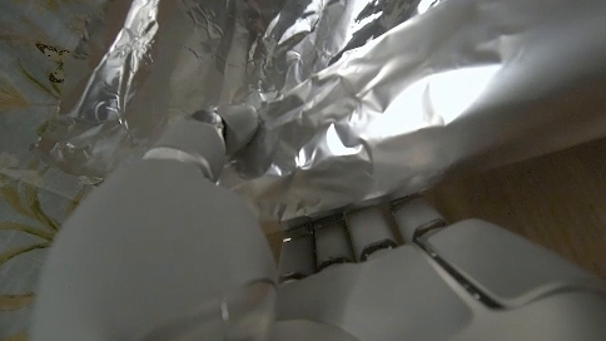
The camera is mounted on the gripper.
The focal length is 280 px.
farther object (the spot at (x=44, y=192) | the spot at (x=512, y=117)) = The spot at (x=44, y=192).
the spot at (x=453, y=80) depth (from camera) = 3.3 inches.
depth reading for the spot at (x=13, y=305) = 10.1 inches.
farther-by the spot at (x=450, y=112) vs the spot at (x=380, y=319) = 1.1 inches.
